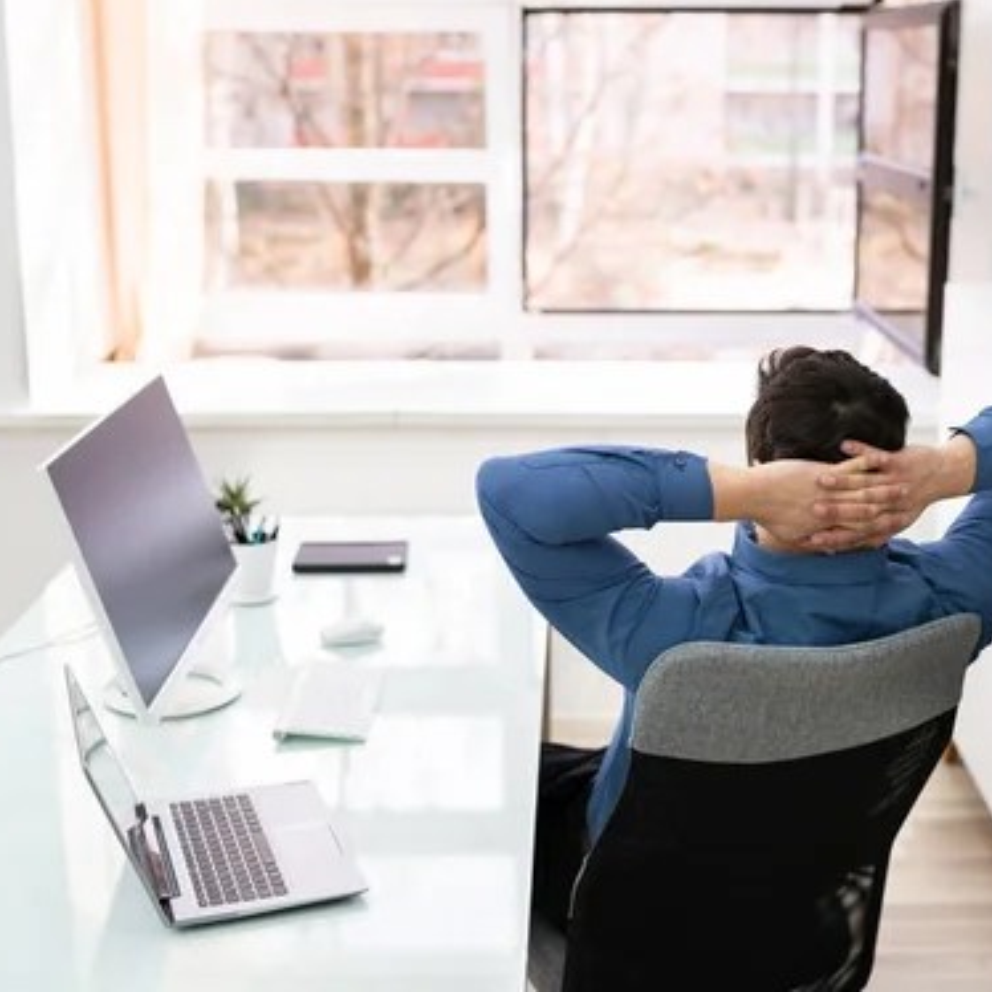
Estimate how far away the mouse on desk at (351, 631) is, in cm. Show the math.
Opposite edges: (320, 633), (383, 633)
Physical size ≈ 9.1 cm
Size in the image = 383 - 320 = 63 px
Focal length ≈ 1850 px
Depth = focal length * physical size / size in the image = 1850 * 9.1 / 63 = 267.2 cm
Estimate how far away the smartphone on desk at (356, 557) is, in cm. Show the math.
Opposite edges: (293, 559), (408, 557)
Physical size ≈ 18.7 cm
Size in the image = sqrt((408 - 293)^2 + (559 - 557)^2) = 115 px
Depth = focal length * physical size / size in the image = 1850 * 18.7 / 115 = 300.8 cm
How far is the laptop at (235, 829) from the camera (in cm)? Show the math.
Opposite edges: (64, 666), (199, 926)
Physical size ≈ 31.0 cm
Size in the image = sqrt((199 - 64)^2 + (926 - 666)^2) = 293 px
Depth = focal length * physical size / size in the image = 1850 * 31.0 / 293 = 195.7 cm
